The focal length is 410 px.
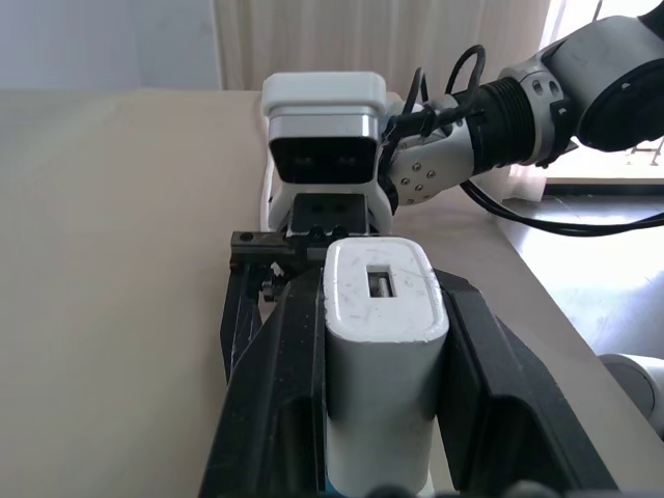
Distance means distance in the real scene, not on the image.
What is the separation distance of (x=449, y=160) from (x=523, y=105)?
0.055 metres

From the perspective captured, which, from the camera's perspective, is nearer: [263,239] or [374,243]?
[374,243]

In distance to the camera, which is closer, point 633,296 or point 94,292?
point 94,292

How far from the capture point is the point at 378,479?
8.6 cm

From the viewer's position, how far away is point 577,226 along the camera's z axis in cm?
29.4

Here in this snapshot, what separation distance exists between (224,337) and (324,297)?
0.092m

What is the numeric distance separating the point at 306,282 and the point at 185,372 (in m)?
0.136

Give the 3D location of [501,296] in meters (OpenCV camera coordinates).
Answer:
(0.102, 0.028, 0.248)

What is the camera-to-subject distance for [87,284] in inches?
9.71

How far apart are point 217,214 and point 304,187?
15.5 centimetres

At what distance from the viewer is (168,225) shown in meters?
0.306

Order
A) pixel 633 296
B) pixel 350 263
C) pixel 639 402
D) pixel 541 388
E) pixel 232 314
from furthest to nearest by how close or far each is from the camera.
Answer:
1. pixel 633 296
2. pixel 639 402
3. pixel 232 314
4. pixel 350 263
5. pixel 541 388

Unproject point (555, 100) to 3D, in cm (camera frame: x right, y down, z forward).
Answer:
(13.7, -9.3, 25.0)

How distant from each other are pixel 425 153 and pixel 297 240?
0.117m

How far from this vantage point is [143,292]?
242 millimetres

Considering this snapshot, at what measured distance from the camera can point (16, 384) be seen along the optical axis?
0.615 ft

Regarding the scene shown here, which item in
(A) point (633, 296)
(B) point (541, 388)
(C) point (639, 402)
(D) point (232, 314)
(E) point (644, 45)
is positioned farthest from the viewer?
(A) point (633, 296)

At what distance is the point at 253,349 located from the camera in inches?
2.70

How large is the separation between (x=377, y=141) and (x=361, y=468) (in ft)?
0.370

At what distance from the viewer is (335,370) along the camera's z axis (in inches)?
2.90

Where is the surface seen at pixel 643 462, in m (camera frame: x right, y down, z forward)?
(0.124, 0.085, 0.162)

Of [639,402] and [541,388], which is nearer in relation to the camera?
[541,388]

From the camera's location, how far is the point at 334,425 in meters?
0.081
